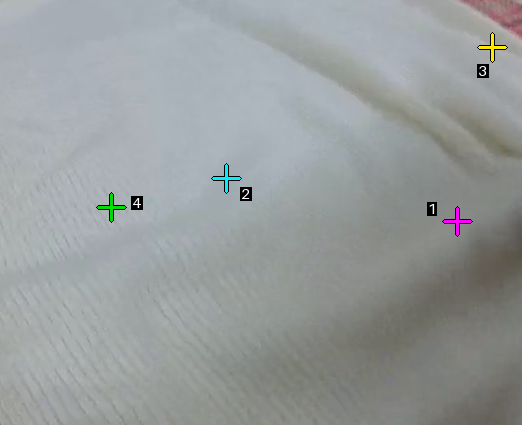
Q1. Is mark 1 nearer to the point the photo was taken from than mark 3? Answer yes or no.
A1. yes

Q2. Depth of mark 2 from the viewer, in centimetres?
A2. 17.9 cm

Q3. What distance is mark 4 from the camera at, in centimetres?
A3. 16.9 cm

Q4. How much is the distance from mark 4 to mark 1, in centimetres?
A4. 12.2 cm

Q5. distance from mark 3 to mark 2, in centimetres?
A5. 18.8 cm

